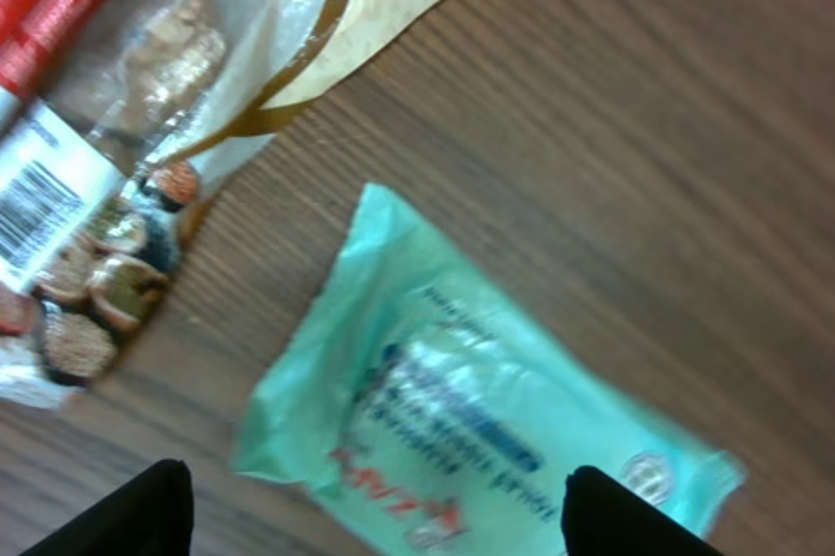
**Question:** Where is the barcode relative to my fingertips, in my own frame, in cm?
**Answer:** left by 8.3cm; up by 3.3cm; forward by 5.4cm

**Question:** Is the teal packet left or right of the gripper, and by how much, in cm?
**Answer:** right by 1.2cm

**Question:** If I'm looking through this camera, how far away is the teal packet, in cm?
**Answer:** 14.9cm

